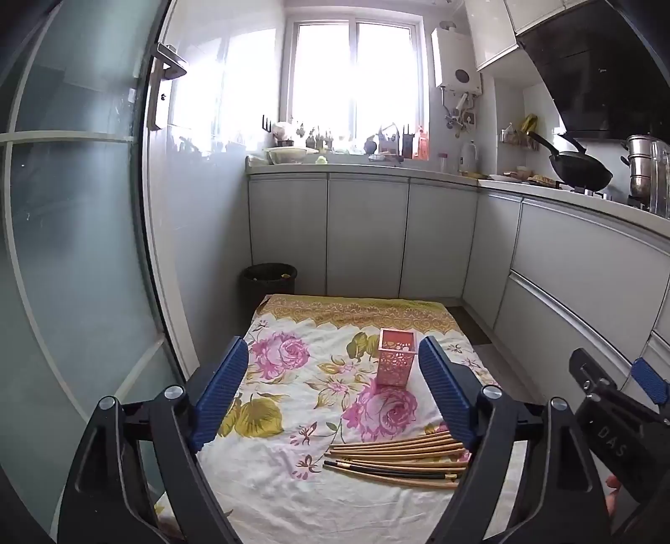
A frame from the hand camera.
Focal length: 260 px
Q1. What's the camera's distance to pixel (274, 189)?
A1. 1.21 m

Q2. Pixel (263, 187) vs pixel (387, 124), which is nearer the lens?
A2. pixel (263, 187)

Q3. For this image, determine the depth of pixel (399, 250).
A3. 1.32 m

Q4. Let me know the depth of pixel (239, 220).
A4. 1.13 m

